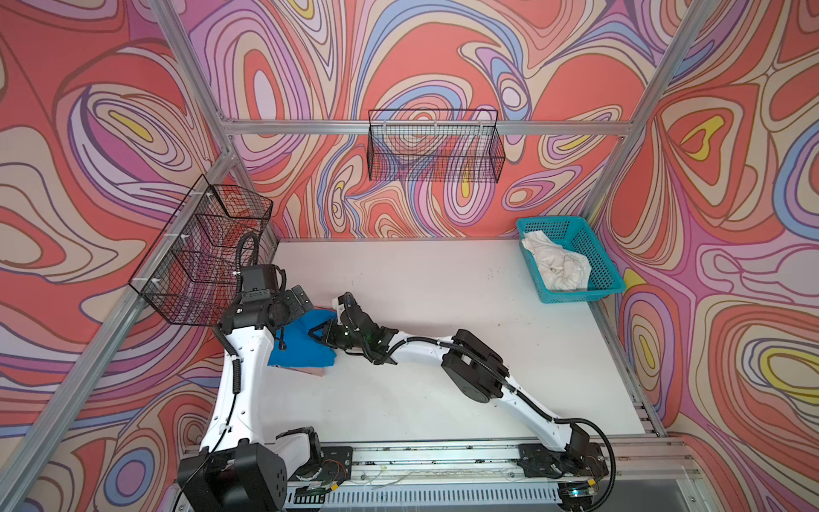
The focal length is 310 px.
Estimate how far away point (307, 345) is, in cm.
85.1
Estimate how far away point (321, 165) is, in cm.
104.5
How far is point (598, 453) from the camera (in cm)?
75.5
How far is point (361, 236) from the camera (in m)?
1.276
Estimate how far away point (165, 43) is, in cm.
73.3
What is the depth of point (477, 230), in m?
1.263
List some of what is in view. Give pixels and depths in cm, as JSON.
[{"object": "aluminium right frame post", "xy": [671, 65], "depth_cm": 79.4}, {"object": "teal plastic basket", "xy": [574, 234], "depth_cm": 119.5}, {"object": "aluminium corner frame post", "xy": [200, 74], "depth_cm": 80.6}, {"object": "aluminium horizontal frame bar", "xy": [229, 127], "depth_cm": 90.4}, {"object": "aluminium left diagonal frame bar", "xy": [116, 328], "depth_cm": 56.2}, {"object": "white crumpled t shirt", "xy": [561, 268], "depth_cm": 109.3}]
